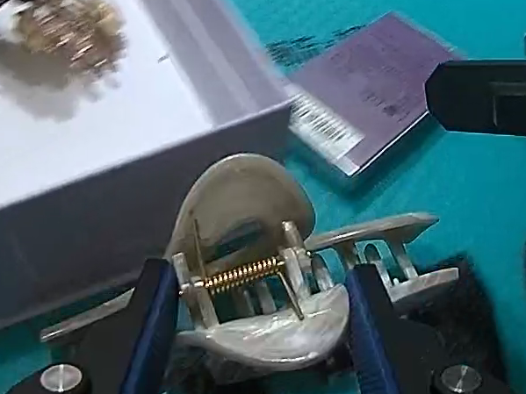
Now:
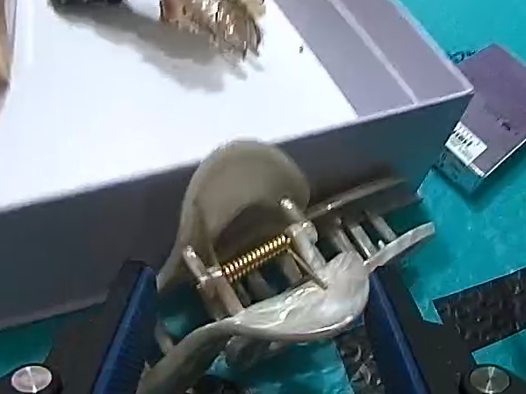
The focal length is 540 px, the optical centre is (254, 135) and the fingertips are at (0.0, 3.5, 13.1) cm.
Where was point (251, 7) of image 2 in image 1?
[104, 21]
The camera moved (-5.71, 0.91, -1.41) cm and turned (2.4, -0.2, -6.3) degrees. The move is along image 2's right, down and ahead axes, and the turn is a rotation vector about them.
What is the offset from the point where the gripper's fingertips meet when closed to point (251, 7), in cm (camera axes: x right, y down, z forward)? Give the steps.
In image 1: (104, 21)
Lens distortion: small
Corrected for the turn = (104, 21) rotated by (-2.4, 0.2, 6.3) degrees = (119, 29)
Parallax in x = 119 - 251 = -132 px
Pixels from centre = 119 - 254 = -135 px
Depth = (focal length × move right - pixels from centre × move ahead) / parallax = (540 × (-5.71) - (-135) × (-1.41)) / (-132) = (-3083.4 - 190.35) / (-132) = -3273.75 / (-132) = 24.8 cm
Right of the camera = (x - centre x) × depth / focal length = (251 - 254) × 24.8 / 540 = -0.1 cm
Down from the camera = (y - centre y) × depth / focal length = (7 - 135) × 24.8 / 540 = -5.9 cm
Offset = (right, down, depth) - fingertips = (-0.1, -5.9, 24.8) - (0.0, 3.5, 13.1) = (-0.1, -9.4, 11.7) cm
Is that point where the fingertips would close? no
